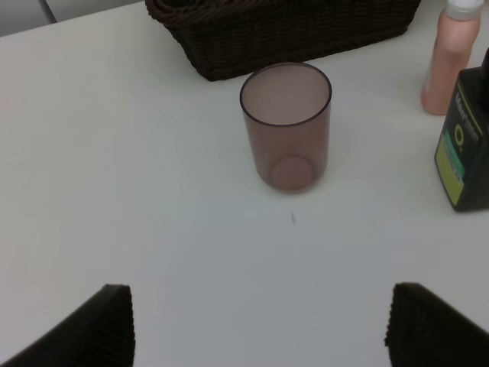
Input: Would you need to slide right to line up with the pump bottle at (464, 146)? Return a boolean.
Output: true
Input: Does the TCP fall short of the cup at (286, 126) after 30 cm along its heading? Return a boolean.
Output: false
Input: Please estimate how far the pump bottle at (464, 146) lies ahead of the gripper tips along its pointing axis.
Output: approximately 20.6 cm
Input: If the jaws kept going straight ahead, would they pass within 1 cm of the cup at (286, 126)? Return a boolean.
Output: false
